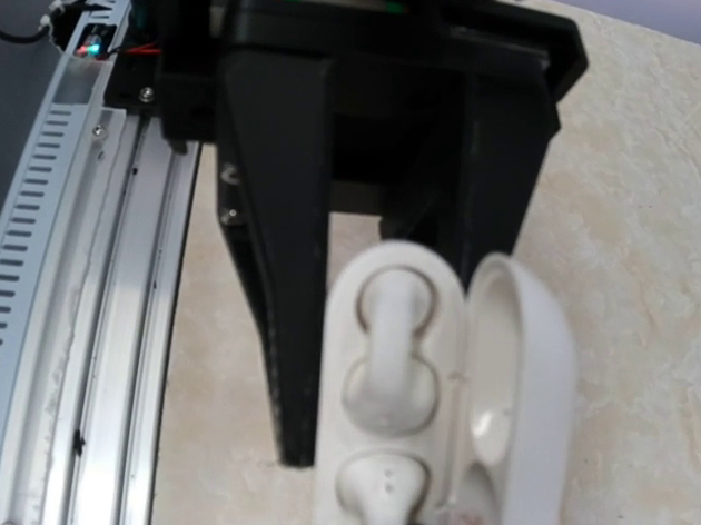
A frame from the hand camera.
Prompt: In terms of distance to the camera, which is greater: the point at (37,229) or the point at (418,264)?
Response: point at (37,229)

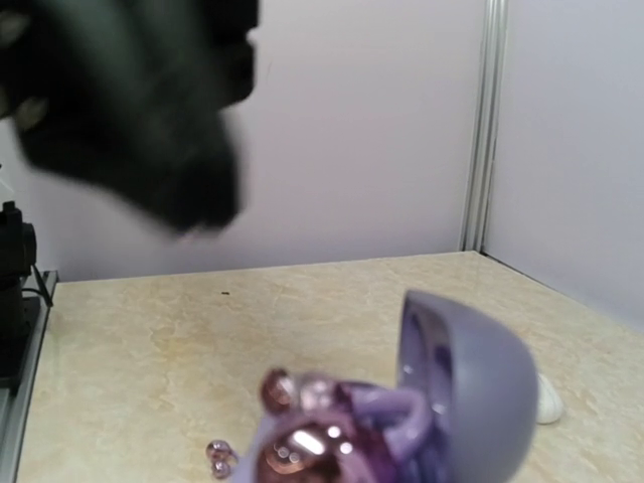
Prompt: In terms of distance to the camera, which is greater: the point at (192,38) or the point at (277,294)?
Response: point at (277,294)

